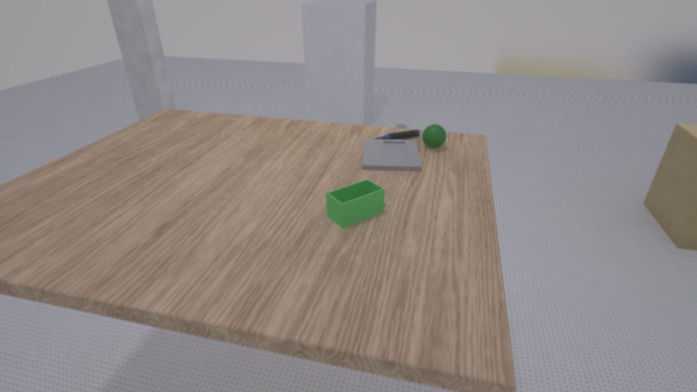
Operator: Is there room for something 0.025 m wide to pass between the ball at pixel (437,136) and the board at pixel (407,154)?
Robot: no
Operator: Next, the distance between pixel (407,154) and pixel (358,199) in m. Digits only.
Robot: 0.286
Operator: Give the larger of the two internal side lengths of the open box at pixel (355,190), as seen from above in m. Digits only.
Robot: 0.084
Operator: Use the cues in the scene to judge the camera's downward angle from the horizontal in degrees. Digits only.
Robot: 29
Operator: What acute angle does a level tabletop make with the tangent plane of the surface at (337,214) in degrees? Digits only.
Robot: 90
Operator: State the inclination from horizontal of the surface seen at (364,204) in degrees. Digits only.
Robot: 90
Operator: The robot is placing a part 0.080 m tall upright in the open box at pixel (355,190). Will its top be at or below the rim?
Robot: no
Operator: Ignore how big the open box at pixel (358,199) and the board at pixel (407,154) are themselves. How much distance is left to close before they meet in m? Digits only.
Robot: 0.132
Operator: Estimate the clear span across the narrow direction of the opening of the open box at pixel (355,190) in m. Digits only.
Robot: 0.043
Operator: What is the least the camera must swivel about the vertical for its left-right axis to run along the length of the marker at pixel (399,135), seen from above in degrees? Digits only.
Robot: 21
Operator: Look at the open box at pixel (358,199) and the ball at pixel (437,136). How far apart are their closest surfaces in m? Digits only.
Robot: 0.278
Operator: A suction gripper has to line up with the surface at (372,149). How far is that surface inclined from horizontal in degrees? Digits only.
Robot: 0
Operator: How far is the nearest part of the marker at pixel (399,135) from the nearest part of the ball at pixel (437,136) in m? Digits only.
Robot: 0.044
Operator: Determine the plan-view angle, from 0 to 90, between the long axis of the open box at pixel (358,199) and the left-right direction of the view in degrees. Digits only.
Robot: 36
